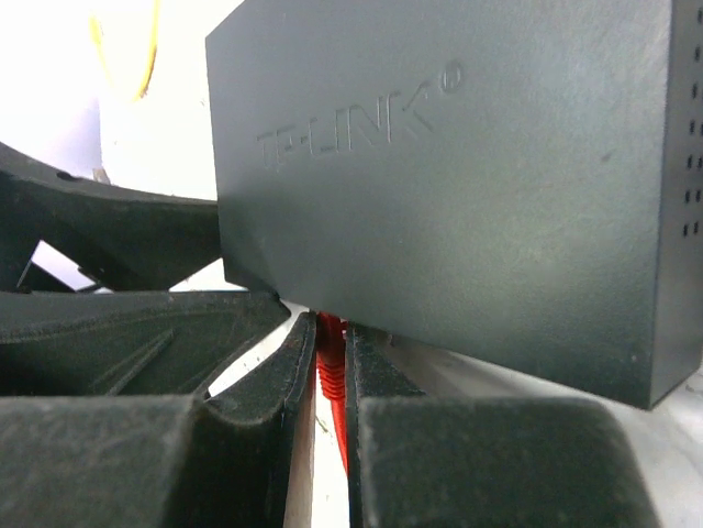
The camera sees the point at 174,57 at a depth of 28 cm.
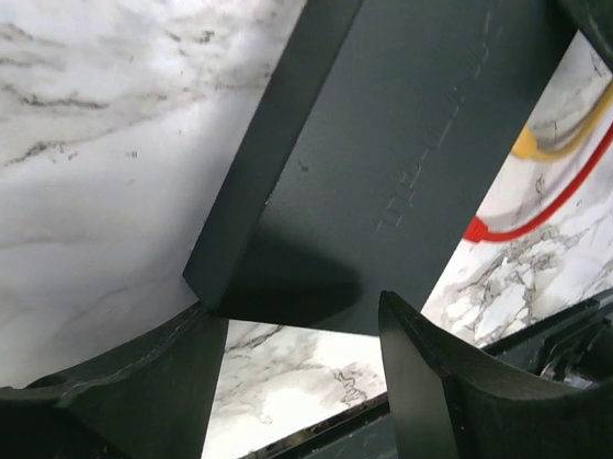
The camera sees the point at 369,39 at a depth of 11 cm.
